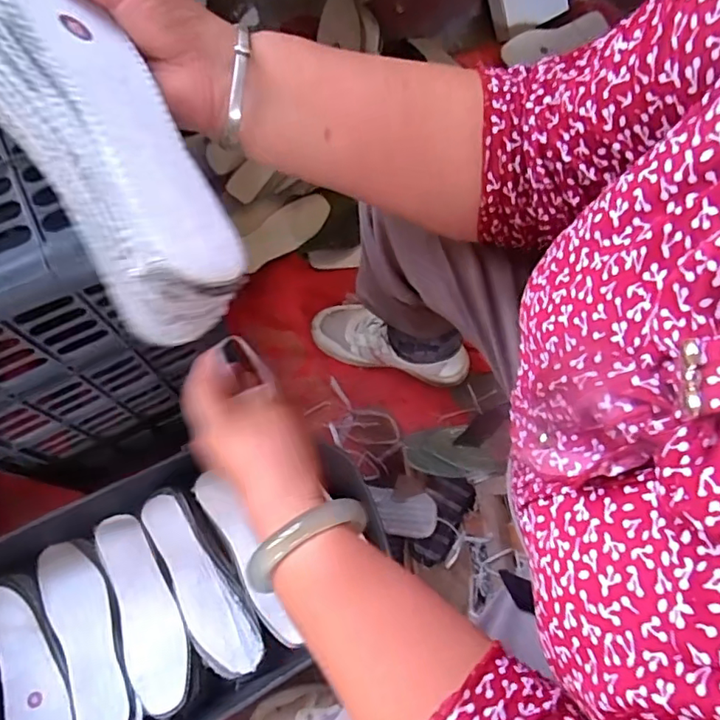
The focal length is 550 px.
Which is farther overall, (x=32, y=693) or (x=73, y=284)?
(x=32, y=693)

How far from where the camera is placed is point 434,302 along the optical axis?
1.604 feet

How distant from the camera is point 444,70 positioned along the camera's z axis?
342mm

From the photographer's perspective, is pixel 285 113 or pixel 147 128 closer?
pixel 147 128

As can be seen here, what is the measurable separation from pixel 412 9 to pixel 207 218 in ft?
3.02

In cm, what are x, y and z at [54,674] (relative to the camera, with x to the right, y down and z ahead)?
(-34.5, 35.7, 60.1)

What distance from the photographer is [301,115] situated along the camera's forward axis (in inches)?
12.68

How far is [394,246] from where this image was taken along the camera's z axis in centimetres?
46.8

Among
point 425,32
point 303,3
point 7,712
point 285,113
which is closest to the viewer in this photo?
point 285,113

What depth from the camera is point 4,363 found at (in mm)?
438

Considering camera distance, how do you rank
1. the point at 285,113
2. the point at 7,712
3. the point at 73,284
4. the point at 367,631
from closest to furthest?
the point at 367,631 → the point at 285,113 → the point at 73,284 → the point at 7,712

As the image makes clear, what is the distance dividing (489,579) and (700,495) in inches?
23.28

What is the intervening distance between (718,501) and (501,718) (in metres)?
0.14

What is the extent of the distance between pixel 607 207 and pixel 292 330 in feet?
2.07

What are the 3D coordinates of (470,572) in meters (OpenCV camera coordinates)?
(0.150, 0.291, 0.725)

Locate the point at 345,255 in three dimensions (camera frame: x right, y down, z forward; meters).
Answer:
(-0.023, -0.167, 0.900)

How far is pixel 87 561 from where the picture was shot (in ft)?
2.15

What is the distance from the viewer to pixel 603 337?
26.4 cm

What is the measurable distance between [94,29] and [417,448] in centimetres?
56.9

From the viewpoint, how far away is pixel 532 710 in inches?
9.75

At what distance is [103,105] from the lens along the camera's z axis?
0.833ft

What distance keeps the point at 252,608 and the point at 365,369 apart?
0.37 m

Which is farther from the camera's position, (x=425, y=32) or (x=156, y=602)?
(x=425, y=32)
